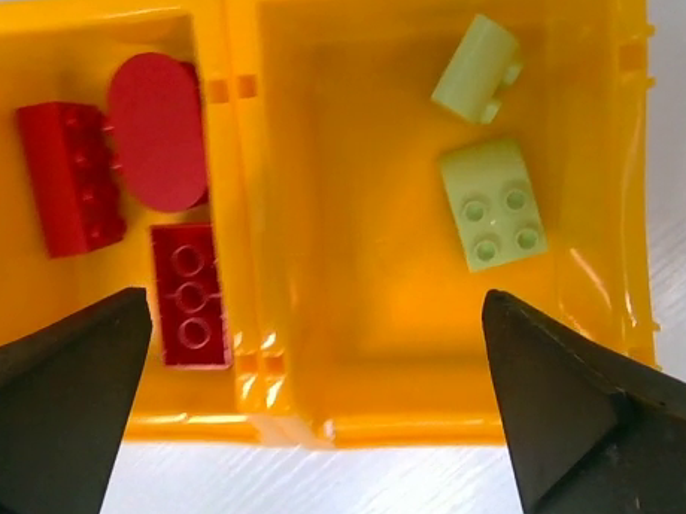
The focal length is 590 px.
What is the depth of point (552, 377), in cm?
10.2
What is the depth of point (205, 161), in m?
0.227
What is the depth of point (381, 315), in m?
0.261
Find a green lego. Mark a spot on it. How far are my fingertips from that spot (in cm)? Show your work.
Where the fingertips would meet: at (313, 305), depth ≈ 14.9 cm
Green lego: at (494, 207), depth ≈ 22.9 cm
Ahead = object depth - fingertip depth = 22.9 - 14.9 = 8.0 cm
Right of the fingertips ≈ 6.7 cm
Down from the fingertips ≈ -2.8 cm
Distance = √(ahead² + right² + down²) = √(8.0² + 6.7² + (-2.8)²) = 10.8 cm
